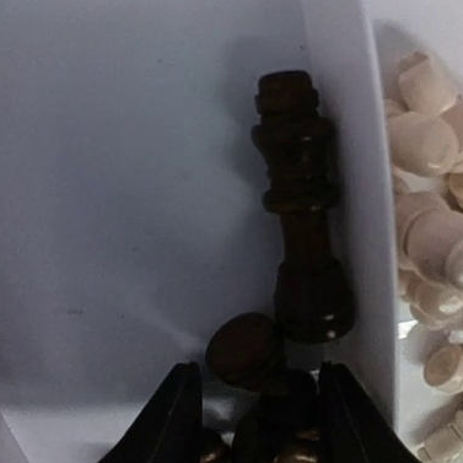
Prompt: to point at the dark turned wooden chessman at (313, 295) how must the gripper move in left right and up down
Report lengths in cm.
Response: 1.1 centimeters right and 2.9 centimeters up should do it.

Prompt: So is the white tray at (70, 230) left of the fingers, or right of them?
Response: Pretty sure it's left.

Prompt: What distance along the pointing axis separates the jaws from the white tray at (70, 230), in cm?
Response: Something like 1.0 centimeters.

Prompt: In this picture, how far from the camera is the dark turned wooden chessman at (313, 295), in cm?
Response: 8.2 centimeters, roughly.

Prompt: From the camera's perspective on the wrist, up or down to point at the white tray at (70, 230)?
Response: Direction: up.

